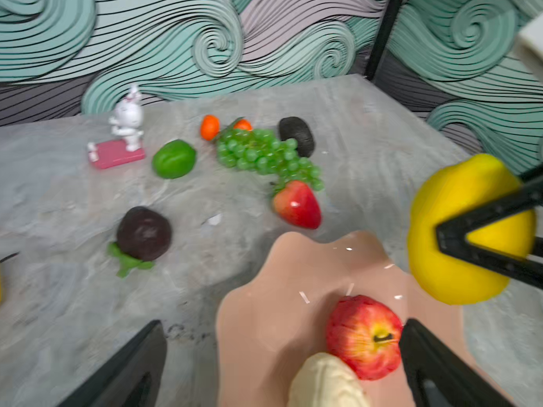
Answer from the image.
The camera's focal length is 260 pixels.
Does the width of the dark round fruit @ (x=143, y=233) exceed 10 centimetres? No
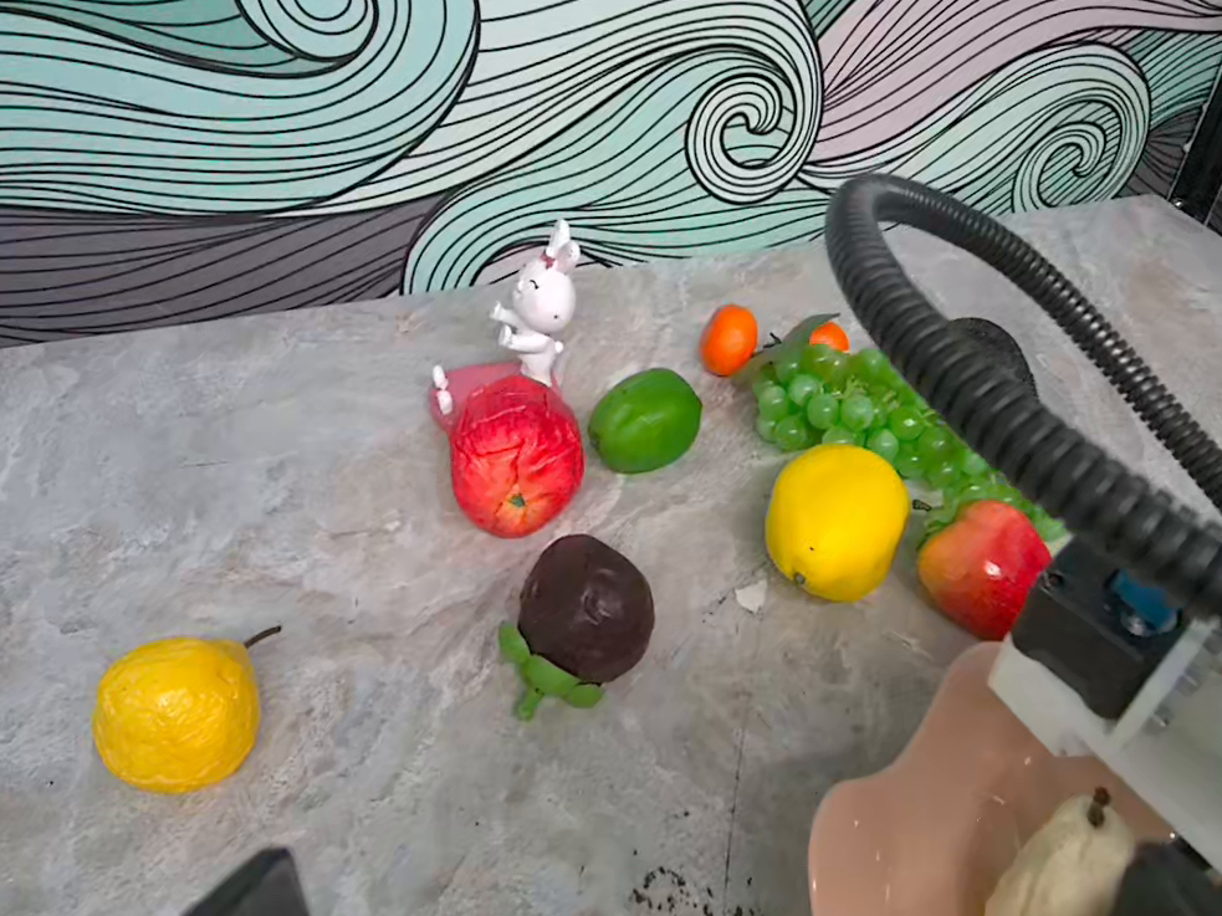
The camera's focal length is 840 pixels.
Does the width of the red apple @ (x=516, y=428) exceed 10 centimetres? No
